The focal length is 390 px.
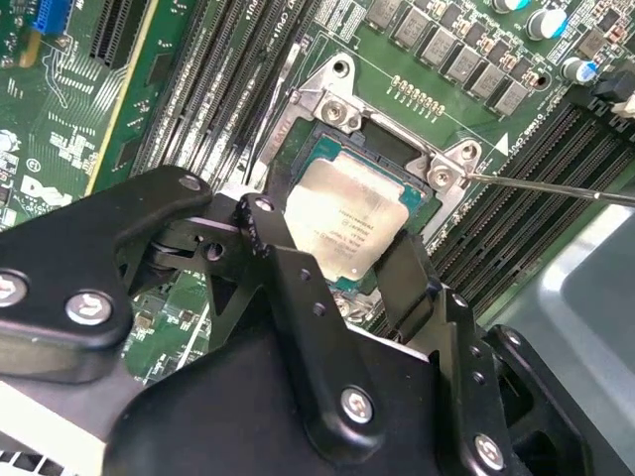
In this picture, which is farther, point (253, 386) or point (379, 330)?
point (379, 330)

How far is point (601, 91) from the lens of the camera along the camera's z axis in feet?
0.410

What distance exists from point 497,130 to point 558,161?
27 millimetres

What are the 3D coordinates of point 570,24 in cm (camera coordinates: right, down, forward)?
(8.3, -6.9, 12.7)

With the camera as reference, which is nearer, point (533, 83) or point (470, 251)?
point (533, 83)

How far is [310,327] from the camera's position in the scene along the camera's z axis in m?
0.072

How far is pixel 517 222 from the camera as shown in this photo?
0.160 metres

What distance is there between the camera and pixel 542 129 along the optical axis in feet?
0.470

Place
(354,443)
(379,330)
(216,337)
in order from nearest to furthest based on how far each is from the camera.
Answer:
(354,443)
(216,337)
(379,330)

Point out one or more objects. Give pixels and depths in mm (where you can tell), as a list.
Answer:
- cpu (347,212): 145 mm
- open socket (307,150): 144 mm
- thin socket lever (546,184)

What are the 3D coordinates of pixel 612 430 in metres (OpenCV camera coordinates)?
(0.093, 0.061, 0.122)

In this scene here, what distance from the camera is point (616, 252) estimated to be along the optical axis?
0.497 feet

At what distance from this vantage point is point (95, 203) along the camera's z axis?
8.0cm

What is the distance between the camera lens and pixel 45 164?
149 mm

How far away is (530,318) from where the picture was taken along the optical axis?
0.169m

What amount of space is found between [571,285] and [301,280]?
0.134 m

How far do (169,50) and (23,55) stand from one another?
4.5 cm

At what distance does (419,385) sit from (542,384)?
3.9 centimetres
